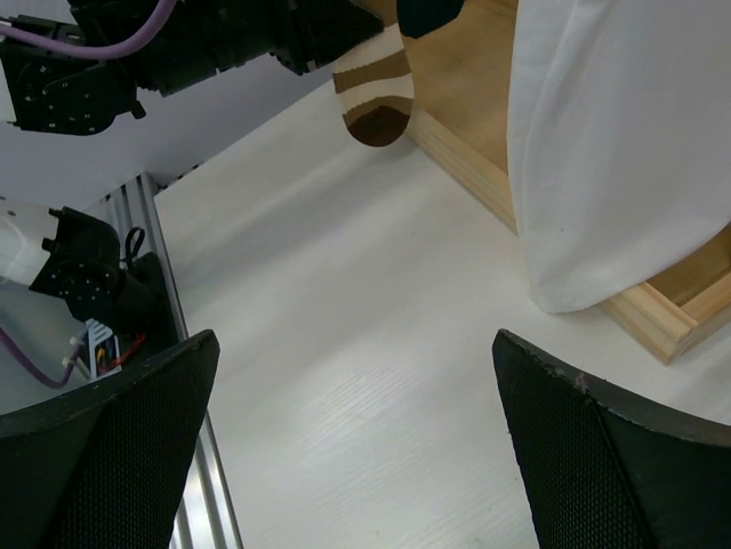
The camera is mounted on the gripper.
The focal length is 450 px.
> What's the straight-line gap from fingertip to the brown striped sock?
13.1 inches
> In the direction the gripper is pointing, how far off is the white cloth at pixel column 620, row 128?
4.9 inches
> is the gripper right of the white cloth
No
